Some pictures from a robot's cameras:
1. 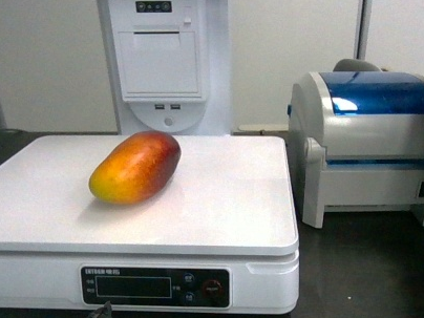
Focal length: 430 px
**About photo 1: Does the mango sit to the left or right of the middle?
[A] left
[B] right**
[A] left

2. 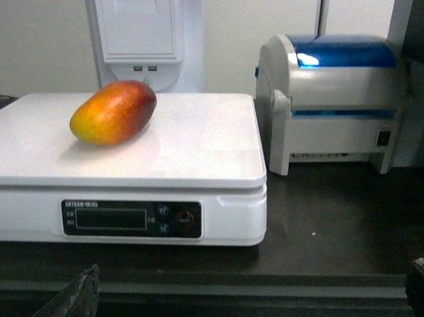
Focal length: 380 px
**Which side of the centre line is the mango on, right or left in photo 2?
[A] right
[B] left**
[B] left

